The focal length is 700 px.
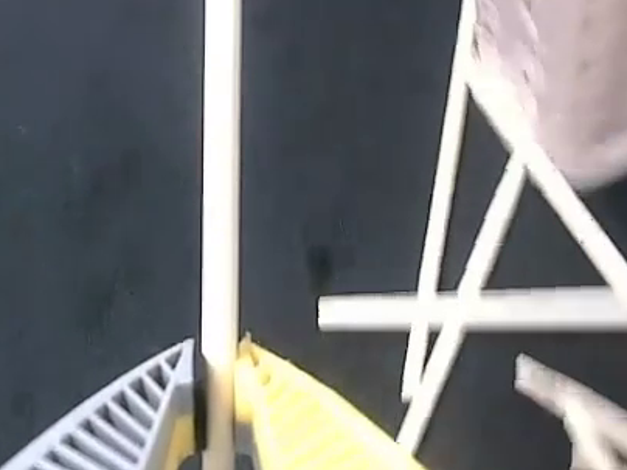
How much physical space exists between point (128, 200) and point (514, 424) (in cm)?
17.4

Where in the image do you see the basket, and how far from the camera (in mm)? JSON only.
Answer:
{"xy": [613, 11], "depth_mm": 184}

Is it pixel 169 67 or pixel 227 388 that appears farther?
pixel 169 67

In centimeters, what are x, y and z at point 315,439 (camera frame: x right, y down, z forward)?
(0.0, 2.9, 10.2)

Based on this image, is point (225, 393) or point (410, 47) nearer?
point (225, 393)

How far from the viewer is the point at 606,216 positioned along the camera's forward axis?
9.71 inches

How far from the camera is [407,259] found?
0.255 metres

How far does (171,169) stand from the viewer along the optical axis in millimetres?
300

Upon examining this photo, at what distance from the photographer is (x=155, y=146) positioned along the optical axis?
12.14 inches

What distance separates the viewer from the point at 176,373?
0.115m

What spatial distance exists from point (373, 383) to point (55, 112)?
20.7cm

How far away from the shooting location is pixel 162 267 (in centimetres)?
27.5

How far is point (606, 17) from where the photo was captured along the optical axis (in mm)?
186

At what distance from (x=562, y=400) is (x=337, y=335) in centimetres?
7.2

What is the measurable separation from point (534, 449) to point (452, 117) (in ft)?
0.416

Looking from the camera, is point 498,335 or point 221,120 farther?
point 498,335

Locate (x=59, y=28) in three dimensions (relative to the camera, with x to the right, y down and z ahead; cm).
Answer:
(-13.5, -11.0, 36.5)

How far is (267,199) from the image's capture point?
0.281 metres
